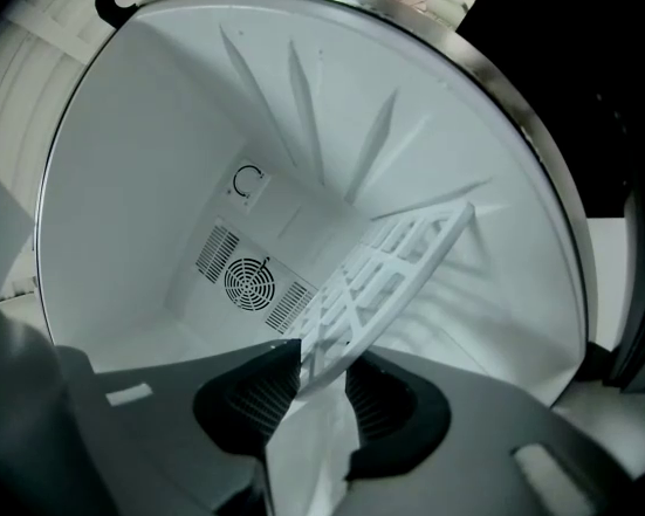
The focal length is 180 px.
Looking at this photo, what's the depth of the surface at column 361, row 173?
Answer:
113 millimeters.
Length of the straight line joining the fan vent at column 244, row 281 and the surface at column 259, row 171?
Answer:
161 millimeters.
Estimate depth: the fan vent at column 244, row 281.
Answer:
253 millimeters.
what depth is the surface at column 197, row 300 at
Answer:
264 millimeters.
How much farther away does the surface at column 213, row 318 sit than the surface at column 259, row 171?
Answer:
41 millimeters.
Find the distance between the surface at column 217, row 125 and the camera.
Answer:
162 millimeters.
